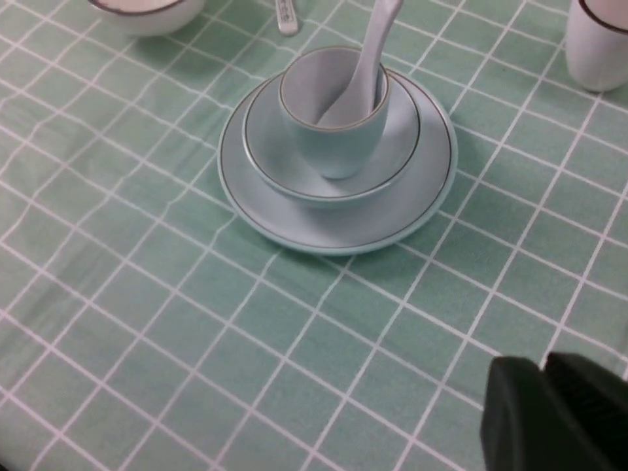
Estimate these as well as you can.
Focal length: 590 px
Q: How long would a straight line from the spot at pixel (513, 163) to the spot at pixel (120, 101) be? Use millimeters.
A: 332 mm
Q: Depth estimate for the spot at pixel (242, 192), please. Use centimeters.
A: 45 cm
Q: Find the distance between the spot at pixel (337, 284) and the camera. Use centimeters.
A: 42 cm
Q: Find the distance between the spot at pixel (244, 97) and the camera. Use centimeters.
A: 49 cm
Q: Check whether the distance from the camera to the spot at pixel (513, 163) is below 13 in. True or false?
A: False
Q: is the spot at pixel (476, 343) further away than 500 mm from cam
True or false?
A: False
